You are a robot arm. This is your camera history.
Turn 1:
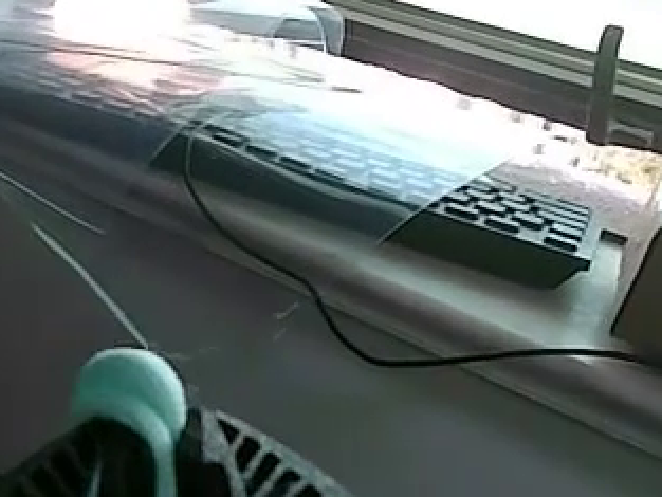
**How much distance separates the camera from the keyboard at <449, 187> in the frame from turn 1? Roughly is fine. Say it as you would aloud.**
fifty-one centimetres

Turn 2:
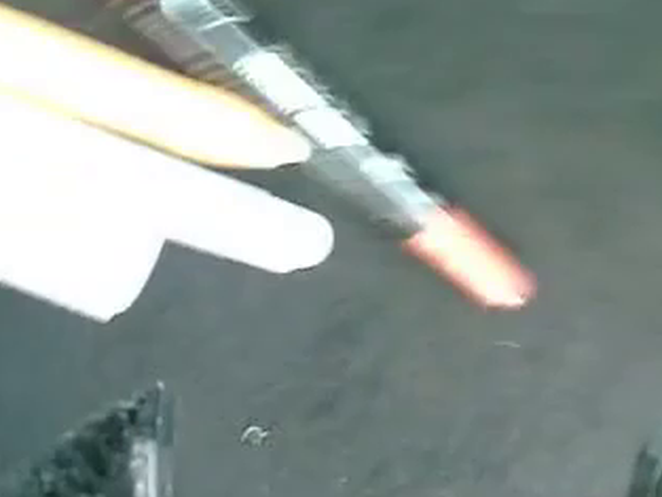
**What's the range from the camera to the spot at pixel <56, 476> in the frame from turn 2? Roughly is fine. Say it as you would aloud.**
eleven centimetres

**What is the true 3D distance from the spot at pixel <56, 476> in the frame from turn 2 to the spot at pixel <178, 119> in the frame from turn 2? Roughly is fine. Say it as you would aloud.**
eight centimetres

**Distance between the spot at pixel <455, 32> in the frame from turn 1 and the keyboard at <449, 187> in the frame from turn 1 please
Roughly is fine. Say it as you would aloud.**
forty-one centimetres

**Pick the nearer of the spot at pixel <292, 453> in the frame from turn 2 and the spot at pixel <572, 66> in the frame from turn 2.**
the spot at pixel <572, 66> in the frame from turn 2

